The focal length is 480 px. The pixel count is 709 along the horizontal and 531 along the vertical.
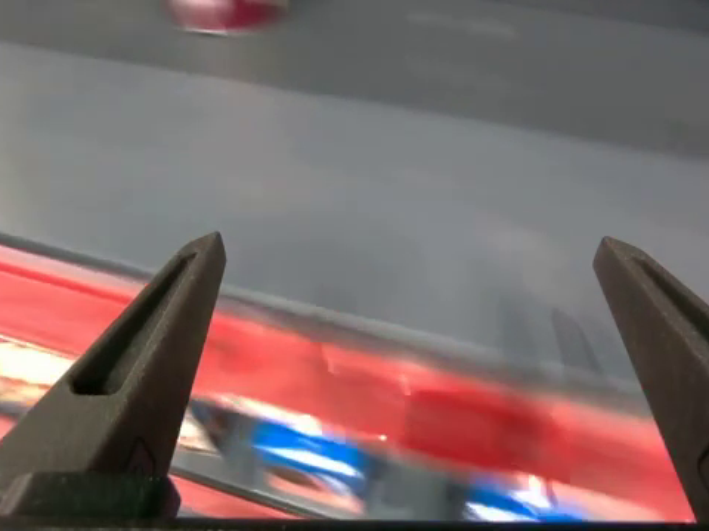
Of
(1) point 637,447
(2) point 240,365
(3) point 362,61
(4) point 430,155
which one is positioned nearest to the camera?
(1) point 637,447

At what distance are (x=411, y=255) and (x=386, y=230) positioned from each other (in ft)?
0.052

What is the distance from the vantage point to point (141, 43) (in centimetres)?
30.2

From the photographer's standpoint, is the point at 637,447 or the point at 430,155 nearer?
the point at 637,447

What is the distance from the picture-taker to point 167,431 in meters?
0.090

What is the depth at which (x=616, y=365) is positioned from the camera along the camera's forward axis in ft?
0.523

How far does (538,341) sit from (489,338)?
17mm

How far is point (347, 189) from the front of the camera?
21.3 cm

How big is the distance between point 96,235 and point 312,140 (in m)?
0.102

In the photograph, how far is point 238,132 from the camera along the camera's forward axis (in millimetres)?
240

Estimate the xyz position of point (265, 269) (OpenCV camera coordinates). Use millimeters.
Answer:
(-34, 1, 188)

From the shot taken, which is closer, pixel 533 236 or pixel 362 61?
pixel 533 236

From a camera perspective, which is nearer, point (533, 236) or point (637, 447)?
point (637, 447)

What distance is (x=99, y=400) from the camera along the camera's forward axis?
0.074 m

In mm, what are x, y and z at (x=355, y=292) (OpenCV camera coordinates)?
(0, 10, 180)

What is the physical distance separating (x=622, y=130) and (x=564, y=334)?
0.413ft

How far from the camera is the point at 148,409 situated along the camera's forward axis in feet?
0.266

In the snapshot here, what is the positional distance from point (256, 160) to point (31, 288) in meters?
0.107

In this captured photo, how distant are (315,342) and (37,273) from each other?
11.9 centimetres

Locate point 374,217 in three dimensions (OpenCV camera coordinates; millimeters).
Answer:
(8, -20, 202)

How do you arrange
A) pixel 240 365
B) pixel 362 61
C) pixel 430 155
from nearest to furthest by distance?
1. pixel 240 365
2. pixel 430 155
3. pixel 362 61

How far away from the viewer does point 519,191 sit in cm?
21.0

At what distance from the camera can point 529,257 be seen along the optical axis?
0.187 meters
